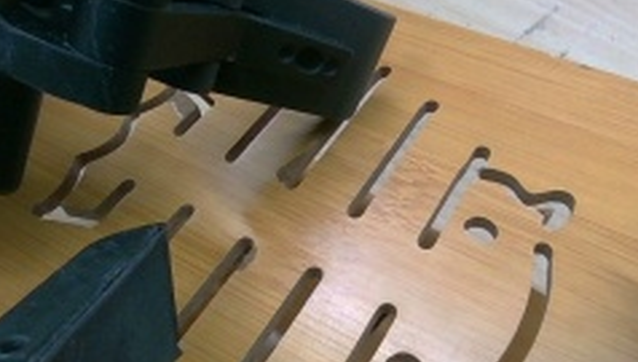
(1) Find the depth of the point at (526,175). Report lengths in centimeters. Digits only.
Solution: 10.4
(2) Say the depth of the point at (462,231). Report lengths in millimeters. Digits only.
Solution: 99
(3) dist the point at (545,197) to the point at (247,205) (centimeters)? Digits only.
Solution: 5.4
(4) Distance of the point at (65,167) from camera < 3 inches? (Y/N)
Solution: N
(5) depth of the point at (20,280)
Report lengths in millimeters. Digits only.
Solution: 103
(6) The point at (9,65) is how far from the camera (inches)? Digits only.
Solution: 2.9
